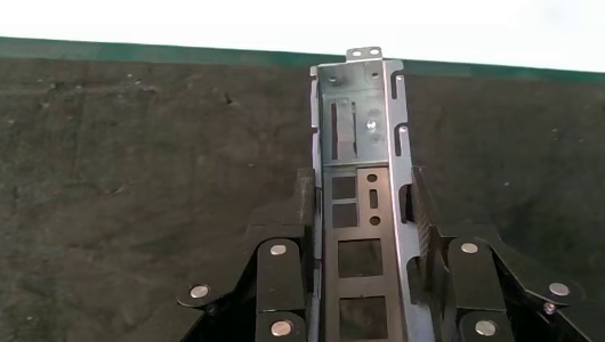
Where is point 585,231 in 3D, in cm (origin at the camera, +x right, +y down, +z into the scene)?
(15.2, 3.3, 25.7)

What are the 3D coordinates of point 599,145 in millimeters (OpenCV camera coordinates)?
(177, -15, 284)

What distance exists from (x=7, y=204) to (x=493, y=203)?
237 mm

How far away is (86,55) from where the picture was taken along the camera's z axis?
282 millimetres

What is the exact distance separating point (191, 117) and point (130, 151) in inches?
1.37

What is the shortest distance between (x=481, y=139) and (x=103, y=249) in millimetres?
205

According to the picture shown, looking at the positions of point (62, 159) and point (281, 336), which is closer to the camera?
point (281, 336)

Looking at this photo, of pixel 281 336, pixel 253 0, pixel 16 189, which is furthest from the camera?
pixel 253 0

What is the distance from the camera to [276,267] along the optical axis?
0.112 m

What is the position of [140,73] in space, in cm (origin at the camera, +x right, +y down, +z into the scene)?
(-8.7, -5.3, 27.7)

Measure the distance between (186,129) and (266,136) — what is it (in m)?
0.041

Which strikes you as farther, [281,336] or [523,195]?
[523,195]

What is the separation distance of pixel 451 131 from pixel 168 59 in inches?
6.57

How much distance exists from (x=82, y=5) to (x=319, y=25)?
5.67 inches

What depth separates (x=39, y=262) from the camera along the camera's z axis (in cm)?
22.2

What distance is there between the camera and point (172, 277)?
8.84 inches

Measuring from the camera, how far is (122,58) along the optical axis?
28.7 centimetres

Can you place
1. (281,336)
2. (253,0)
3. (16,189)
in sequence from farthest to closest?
(253,0)
(16,189)
(281,336)

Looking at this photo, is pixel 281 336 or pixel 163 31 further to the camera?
pixel 163 31

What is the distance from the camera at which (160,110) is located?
10.48 inches

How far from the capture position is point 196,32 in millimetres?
308

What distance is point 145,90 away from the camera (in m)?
0.271

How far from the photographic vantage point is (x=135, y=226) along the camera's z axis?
234mm
